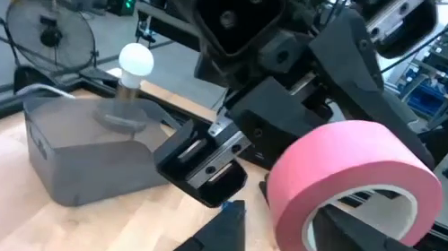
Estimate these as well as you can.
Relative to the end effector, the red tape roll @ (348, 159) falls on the right.
